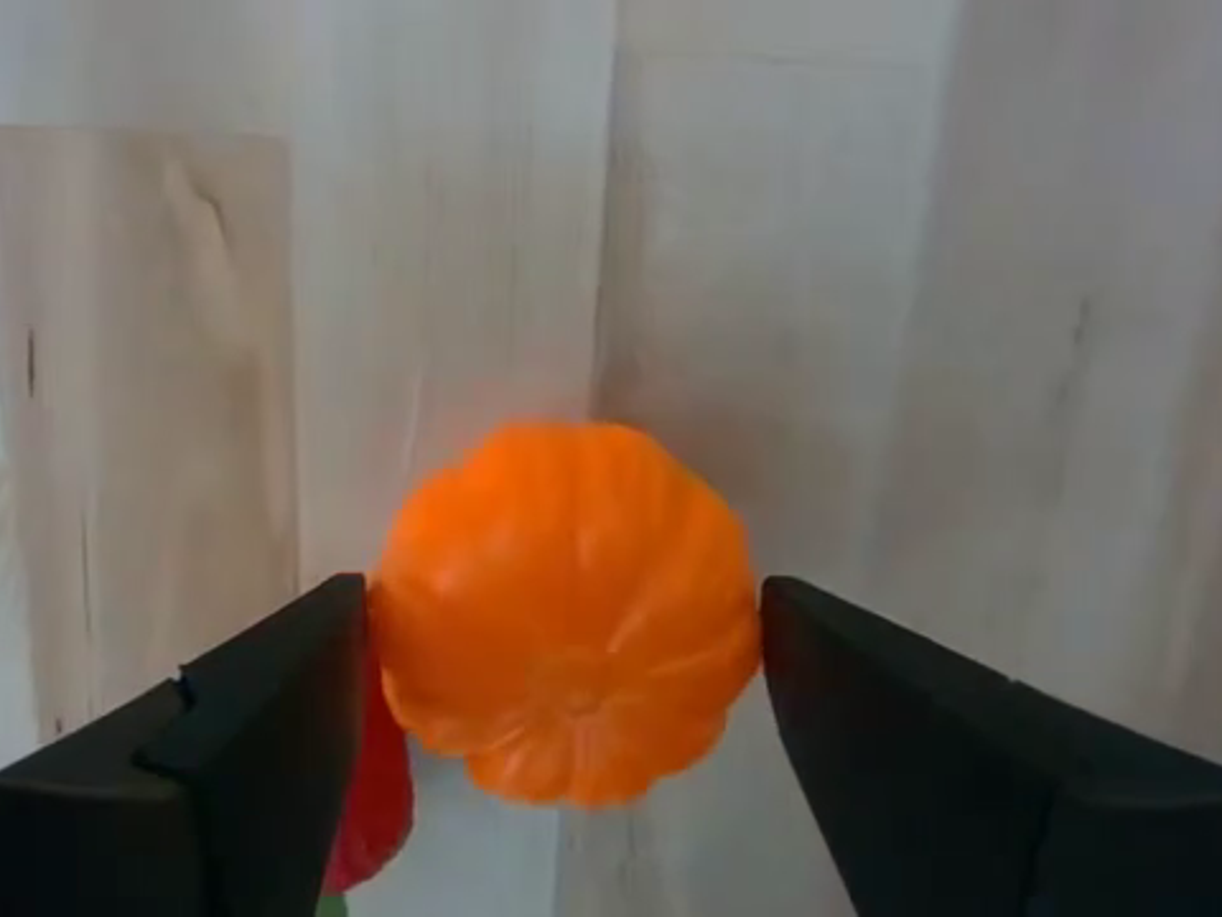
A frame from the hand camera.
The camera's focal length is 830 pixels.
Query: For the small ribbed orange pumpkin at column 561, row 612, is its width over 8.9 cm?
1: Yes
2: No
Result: 2
